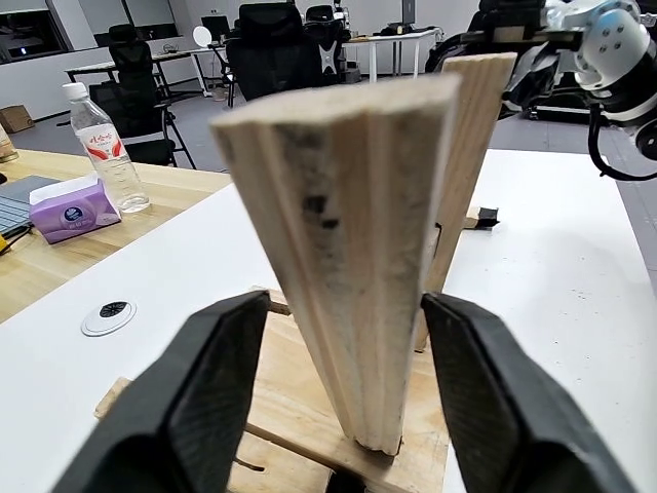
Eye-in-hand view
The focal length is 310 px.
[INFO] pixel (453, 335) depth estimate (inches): 2.8
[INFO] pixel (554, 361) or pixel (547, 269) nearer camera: pixel (554, 361)
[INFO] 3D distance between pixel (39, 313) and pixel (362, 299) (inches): 18.8
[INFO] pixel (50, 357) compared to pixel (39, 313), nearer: pixel (50, 357)
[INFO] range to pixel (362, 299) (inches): 3.2
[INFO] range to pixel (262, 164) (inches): 2.4
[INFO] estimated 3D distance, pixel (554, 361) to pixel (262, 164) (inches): 12.7
